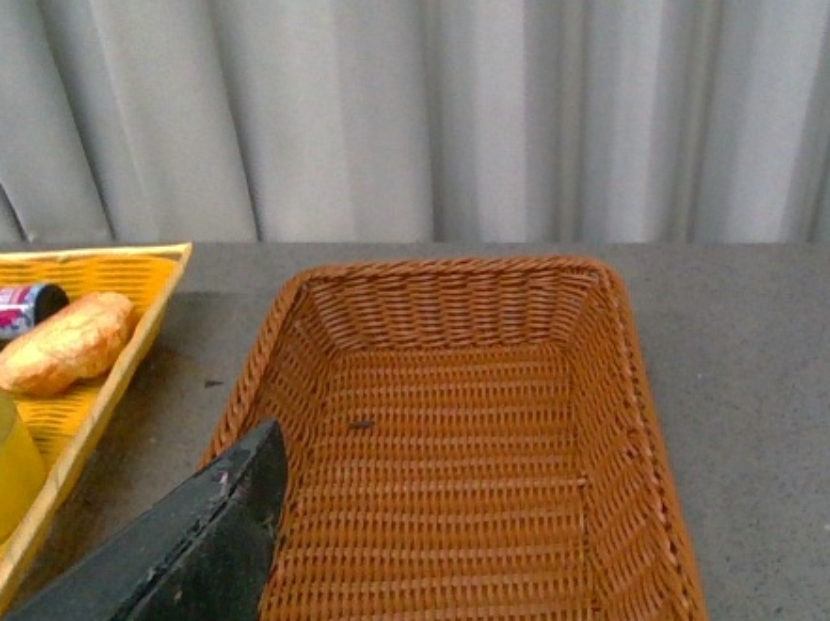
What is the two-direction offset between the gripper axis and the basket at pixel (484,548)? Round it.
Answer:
1 inch to the left, then 10 inches down
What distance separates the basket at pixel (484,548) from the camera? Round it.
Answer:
16 inches
